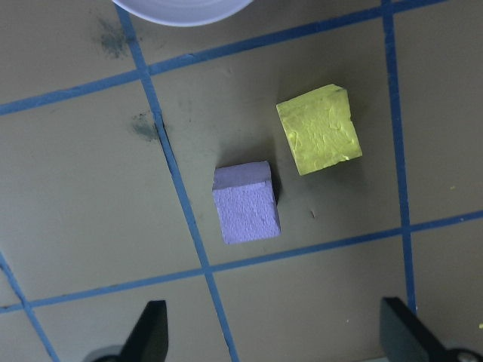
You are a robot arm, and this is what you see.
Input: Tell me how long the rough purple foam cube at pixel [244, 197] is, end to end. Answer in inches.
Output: 3.1 in
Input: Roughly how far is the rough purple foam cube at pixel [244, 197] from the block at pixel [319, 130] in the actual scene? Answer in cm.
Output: 9.2 cm
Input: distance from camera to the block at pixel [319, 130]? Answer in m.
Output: 0.307 m
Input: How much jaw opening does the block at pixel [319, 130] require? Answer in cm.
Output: 5.6 cm
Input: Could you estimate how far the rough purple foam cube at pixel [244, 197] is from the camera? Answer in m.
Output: 0.325 m
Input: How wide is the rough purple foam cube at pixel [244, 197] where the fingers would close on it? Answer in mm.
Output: 55 mm
